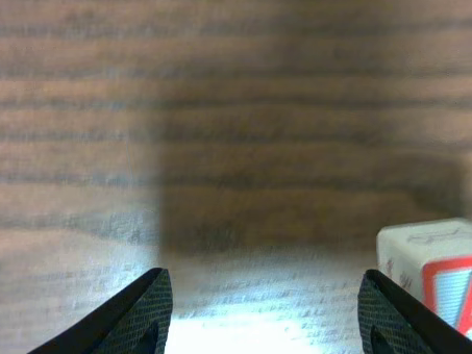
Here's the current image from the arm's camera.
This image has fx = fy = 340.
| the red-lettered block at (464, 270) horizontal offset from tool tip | 0.051 m right |
